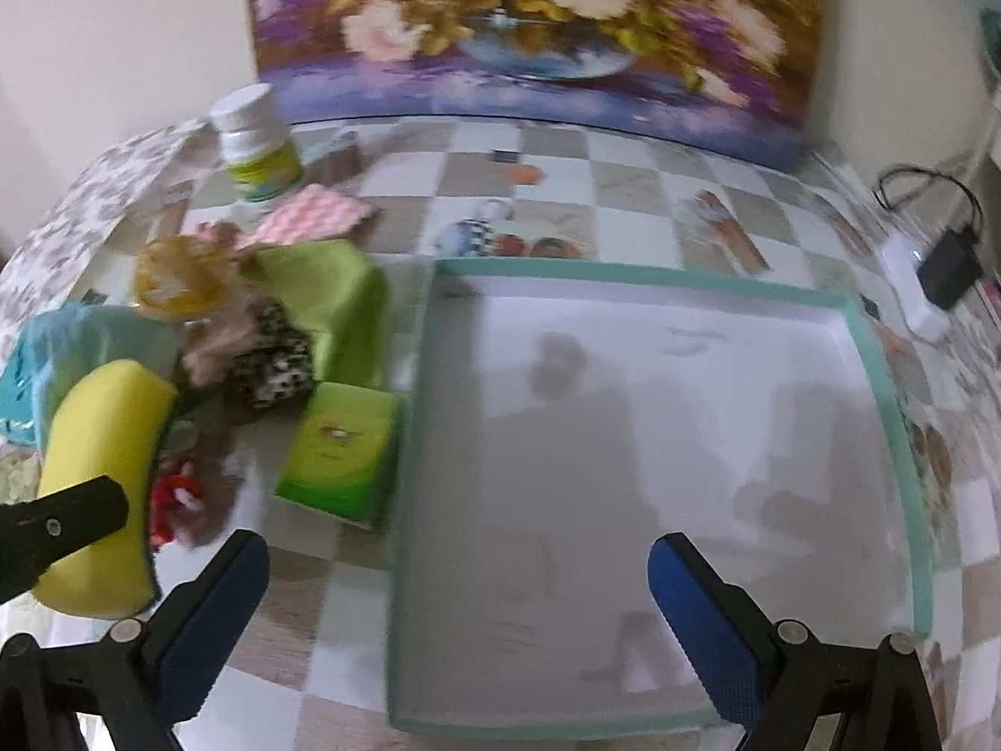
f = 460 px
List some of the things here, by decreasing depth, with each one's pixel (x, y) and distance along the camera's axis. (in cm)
pink checkered cloth: [315, 212], 30.9 cm
white pill bottle: [259, 152], 28.6 cm
green cloth: [330, 291], 23.2 cm
white tray: [568, 417], 22.7 cm
red toy figure: [176, 504], 20.0 cm
green box: [336, 466], 20.0 cm
yellow sponge: [111, 423], 12.7 cm

